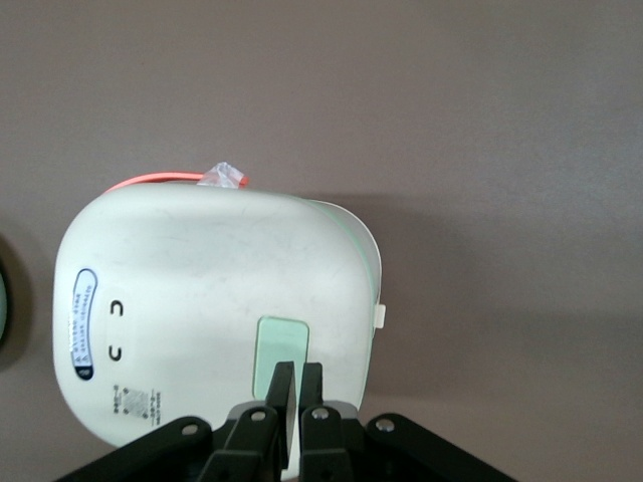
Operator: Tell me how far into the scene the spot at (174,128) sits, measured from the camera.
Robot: About 38.7cm.
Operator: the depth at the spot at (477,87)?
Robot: About 32.5cm.
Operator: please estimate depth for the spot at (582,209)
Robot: About 31.8cm.
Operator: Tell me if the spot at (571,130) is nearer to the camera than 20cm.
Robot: No.
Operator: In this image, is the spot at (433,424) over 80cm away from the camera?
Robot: No.
